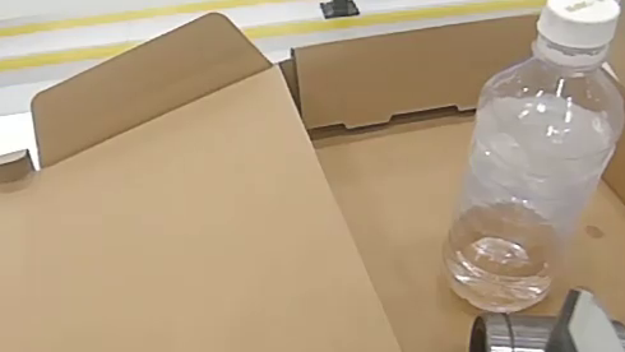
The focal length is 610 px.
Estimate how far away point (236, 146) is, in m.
0.411
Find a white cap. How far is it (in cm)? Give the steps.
Location: (579, 17)
Edges: (544, 9), (614, 29)
Span in the image = √((614 - 544)² + (29 - 9)²) = 73 px
True span ≈ 2.9 cm
Distance = focal length × true span / span in the image = 610 × 2.9 / 73 = 24.2 cm
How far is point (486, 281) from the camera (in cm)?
34.8
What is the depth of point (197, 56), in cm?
45.4
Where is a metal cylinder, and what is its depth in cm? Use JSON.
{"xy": [505, 344], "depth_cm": 29.7}
